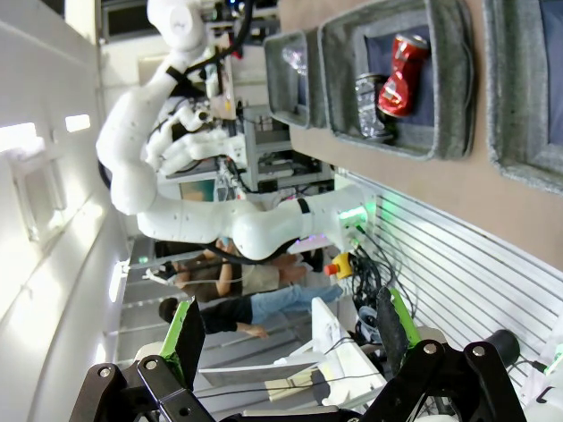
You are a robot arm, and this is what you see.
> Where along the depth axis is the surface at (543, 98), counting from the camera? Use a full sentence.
Relative to the camera, the surface at (543, 98) sits at a depth of 9.8 in.
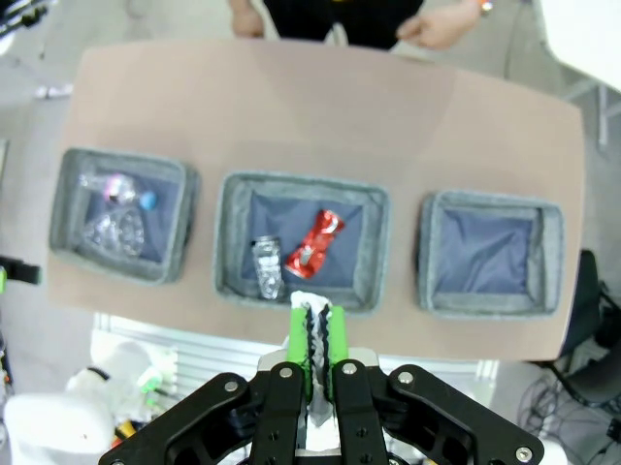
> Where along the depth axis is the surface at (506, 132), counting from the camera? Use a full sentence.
Relative to the camera, the surface at (506, 132) sits at a depth of 25.1 in.
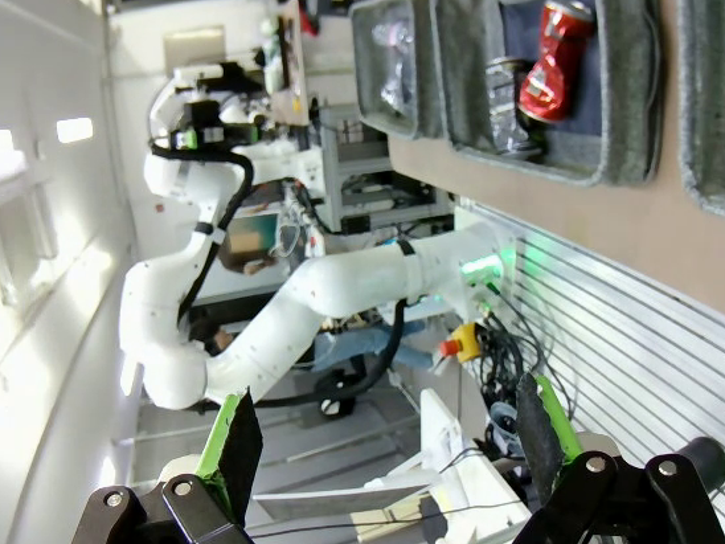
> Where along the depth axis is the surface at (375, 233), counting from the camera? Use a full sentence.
Relative to the camera, the surface at (375, 233) sits at a depth of 106.6 in.
